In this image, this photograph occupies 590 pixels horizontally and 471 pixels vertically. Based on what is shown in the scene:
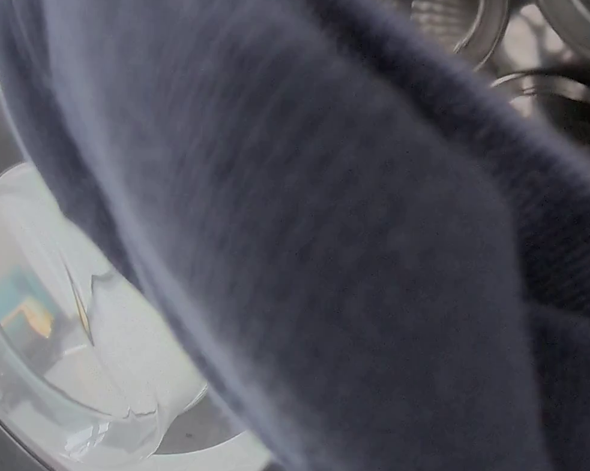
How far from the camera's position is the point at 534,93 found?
0.284 meters

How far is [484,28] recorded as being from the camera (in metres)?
0.278

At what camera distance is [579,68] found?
0.225 meters

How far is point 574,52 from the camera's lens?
0.218m

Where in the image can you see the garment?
[329,228]

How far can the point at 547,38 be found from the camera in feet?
0.759

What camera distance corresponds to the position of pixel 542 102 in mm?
284

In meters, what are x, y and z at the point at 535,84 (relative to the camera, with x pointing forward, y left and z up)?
(0.277, -0.293, 0.182)

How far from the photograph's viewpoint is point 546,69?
25.5cm

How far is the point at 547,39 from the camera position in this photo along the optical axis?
0.232m

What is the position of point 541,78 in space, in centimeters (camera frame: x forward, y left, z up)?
(26.6, -29.6, 18.6)
